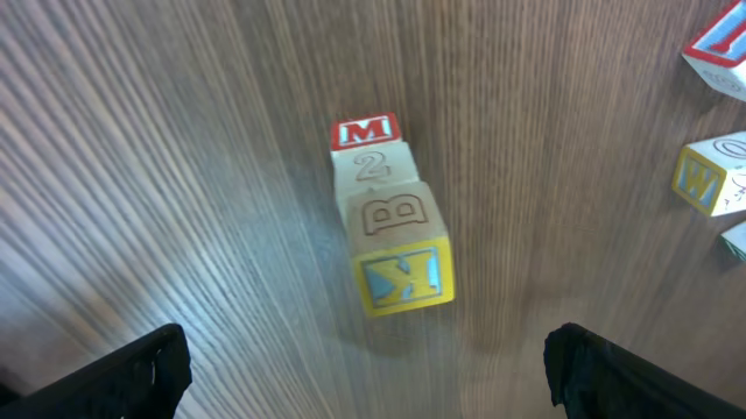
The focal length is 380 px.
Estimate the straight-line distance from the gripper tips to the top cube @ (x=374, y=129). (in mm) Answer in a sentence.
The distance from the fingertips to the top cube @ (x=374, y=129) is 100 mm.
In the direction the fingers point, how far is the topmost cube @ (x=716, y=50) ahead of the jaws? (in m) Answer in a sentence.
The forward offset of the topmost cube @ (x=716, y=50) from the gripper's fingertips along the gripper's axis is 0.103 m.
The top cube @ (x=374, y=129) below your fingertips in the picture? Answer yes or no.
No.
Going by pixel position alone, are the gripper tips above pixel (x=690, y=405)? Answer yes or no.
Yes.
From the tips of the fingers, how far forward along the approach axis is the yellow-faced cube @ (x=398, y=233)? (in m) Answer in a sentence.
Along the tool axis, the yellow-faced cube @ (x=398, y=233) sits beyond the tool tip by 0.029 m.
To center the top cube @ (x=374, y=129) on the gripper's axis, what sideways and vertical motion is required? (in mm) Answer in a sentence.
Aligning the claw with the top cube @ (x=374, y=129) in the gripper's frame takes 1 mm right and 30 mm up.
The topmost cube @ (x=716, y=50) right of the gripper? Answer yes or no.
Yes
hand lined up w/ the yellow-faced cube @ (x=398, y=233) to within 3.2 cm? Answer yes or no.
Yes
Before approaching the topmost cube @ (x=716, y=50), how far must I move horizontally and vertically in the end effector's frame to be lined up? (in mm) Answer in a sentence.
The sideways and vertical offset from the gripper's axis to the topmost cube @ (x=716, y=50) is 146 mm right and 63 mm up.
